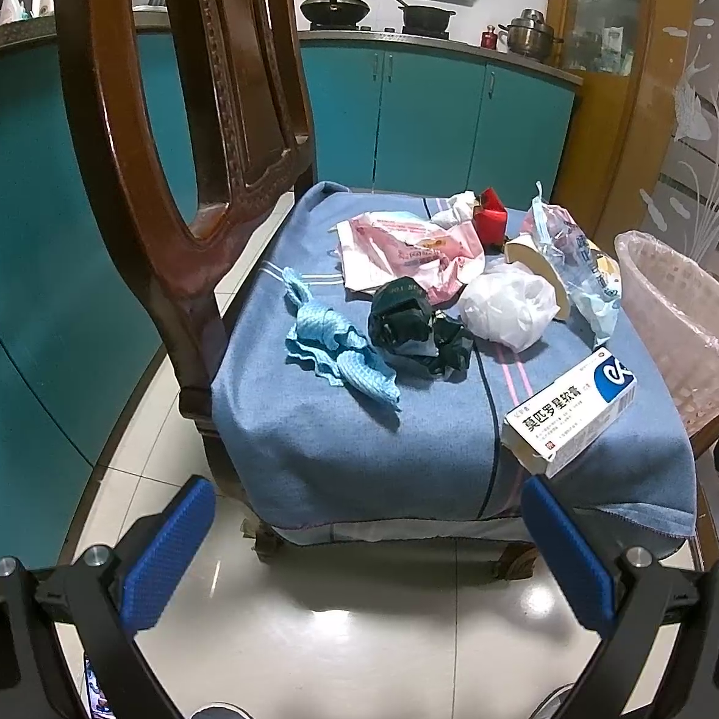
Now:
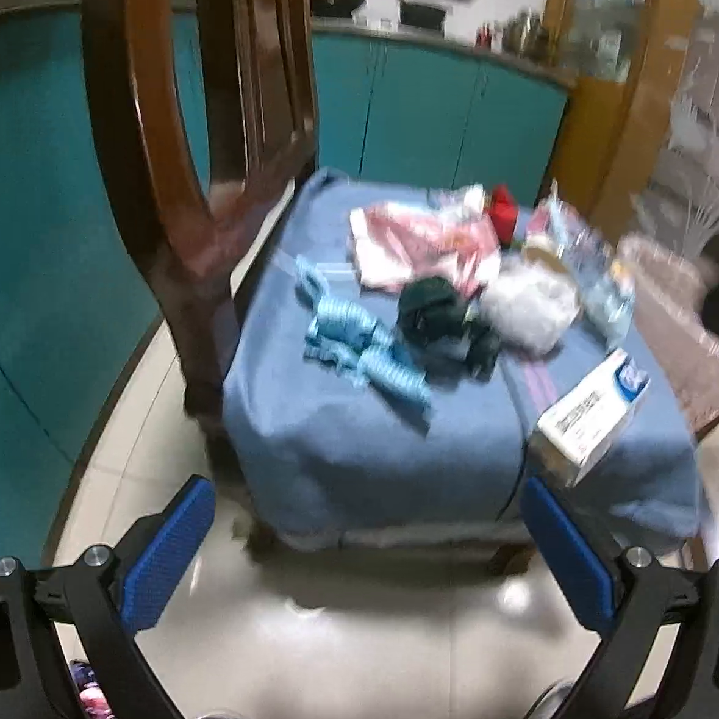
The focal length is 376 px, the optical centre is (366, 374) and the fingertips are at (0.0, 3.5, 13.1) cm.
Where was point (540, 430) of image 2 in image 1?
[508, 426]
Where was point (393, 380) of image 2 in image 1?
[364, 380]
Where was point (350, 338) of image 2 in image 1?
[326, 342]
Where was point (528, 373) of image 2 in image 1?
[506, 371]
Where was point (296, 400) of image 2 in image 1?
[277, 401]
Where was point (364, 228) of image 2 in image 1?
[350, 237]
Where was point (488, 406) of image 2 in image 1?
[461, 404]
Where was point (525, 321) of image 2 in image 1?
[501, 320]
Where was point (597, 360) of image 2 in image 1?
[582, 356]
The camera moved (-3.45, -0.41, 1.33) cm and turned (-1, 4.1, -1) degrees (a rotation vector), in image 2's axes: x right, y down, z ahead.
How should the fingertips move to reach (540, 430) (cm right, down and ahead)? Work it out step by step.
In image 1: (508, 426)
Lens distortion: too large to triangulate
Estimated depth ≈ 21.1 cm
Right of the camera ≈ 10.6 cm
Down from the camera ≈ 3.5 cm
Offset = (right, down, depth) − fingertips = (10.6, 3.5, 21.1) − (0.0, 3.5, 13.1) = (10.6, 0.0, 8.0) cm
Between the fingers? no
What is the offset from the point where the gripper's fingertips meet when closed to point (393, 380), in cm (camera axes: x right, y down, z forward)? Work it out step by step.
In image 1: (364, 380)
Lens distortion: small
Without the rotation = (364, 380) rotated by (1, -4.1, 1) degrees = (337, 373)
Disparity in x = 337 − 393 = -56 px
Pixels from centre = 337 − 366 = -29 px
Depth = (focal length × move right − pixels from centre × move ahead) / disparity = (376 × (-3.45) − (-29) × 1.33) / (-56) = (-1297.2 − (-38.57)) / (-56) = -1258.63 / (-56) = 22.5 cm
Right of the camera = (x − centre x) × depth / focal length = (393 − 366) × 22.5 / 376 = 1.6 cm
Down from the camera = (y − centre y) × depth / focal length = (380 − 374) × 22.5 / 376 = 0.4 cm
Offset = (right, down, depth) − fingertips = (1.6, 0.4, 22.5) − (0.0, 3.5, 13.1) = (1.6, -3.1, 9.4) cm
Between the fingers? no
